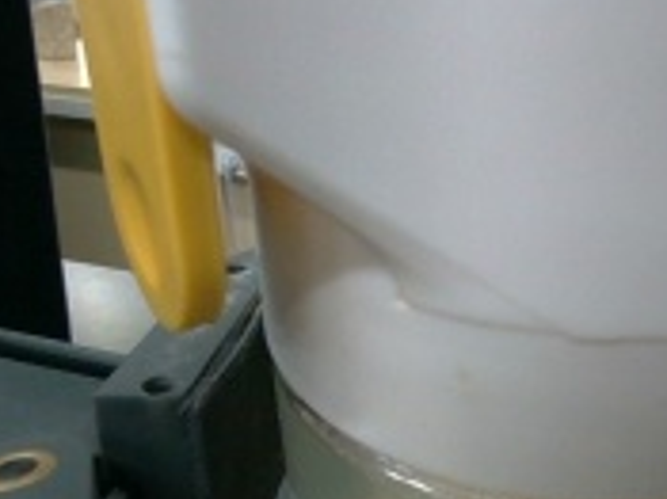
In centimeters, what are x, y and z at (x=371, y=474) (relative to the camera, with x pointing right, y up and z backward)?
(0.3, -1.8, -6.8)

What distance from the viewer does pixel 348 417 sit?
68 millimetres

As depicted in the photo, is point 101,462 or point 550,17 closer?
point 550,17

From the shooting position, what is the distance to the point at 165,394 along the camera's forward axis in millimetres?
76

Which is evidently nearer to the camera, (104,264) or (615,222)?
(615,222)

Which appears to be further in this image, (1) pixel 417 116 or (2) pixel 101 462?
(2) pixel 101 462

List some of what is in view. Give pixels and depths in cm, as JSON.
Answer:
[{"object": "white-lidded jar", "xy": [562, 260], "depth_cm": 5.2}]

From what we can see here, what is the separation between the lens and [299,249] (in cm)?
6.5

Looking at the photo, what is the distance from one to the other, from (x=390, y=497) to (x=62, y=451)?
29 millimetres

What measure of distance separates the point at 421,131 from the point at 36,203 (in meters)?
1.335

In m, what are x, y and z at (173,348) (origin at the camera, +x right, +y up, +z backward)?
(-0.015, -0.010, -0.084)

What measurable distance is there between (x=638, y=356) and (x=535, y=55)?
0.022 meters

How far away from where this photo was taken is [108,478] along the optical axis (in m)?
0.078

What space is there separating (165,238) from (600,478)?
0.124ft

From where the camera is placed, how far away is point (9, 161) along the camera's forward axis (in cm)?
129.5

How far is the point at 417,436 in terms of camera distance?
0.063 metres

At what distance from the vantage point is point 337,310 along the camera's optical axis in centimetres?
6.4

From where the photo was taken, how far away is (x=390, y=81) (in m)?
0.051
